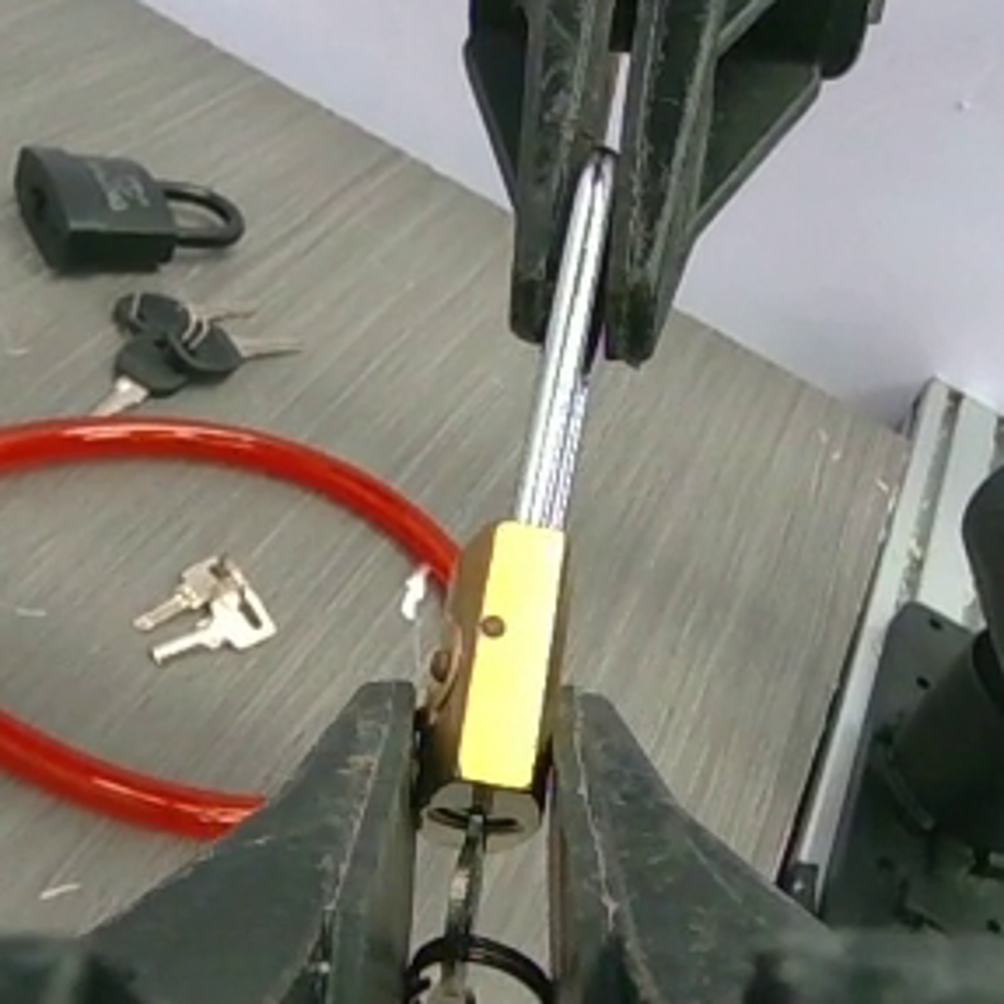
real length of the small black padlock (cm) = 8.8
